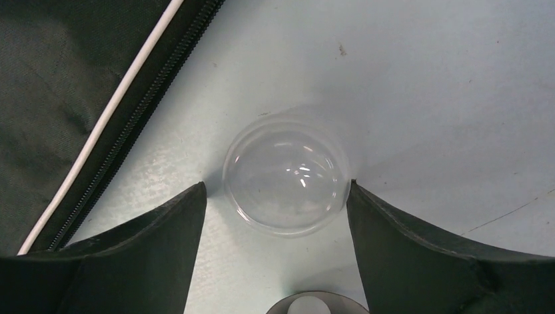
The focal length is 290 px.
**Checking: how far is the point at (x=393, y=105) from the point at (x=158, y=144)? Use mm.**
118

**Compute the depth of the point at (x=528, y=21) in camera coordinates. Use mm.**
125

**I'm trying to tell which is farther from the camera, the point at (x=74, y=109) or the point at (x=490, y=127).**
point at (x=490, y=127)

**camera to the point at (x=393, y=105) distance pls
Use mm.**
138

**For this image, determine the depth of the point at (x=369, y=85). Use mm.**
135

